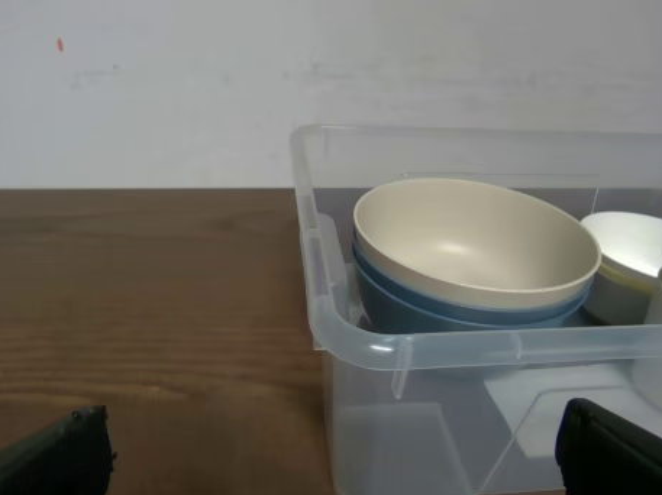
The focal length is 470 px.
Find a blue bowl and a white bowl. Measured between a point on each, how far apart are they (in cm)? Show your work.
Blue bowl: at (500, 317), depth: about 26.9 cm
White bowl: at (471, 240), depth: about 39.2 cm
Difference across the image: about 5.4 cm
Depth difference = 39.2 - 26.9 = 12.3 cm
Total distance = sqrt(difference across the image^2 + depth difference^2) = sqrt(5.4^2 + 12.3^2) = 13.4 cm
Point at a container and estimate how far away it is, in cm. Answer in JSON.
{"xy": [445, 400], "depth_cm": 19.4}
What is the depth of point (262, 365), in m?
0.341
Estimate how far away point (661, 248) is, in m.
0.409
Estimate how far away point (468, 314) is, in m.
0.271
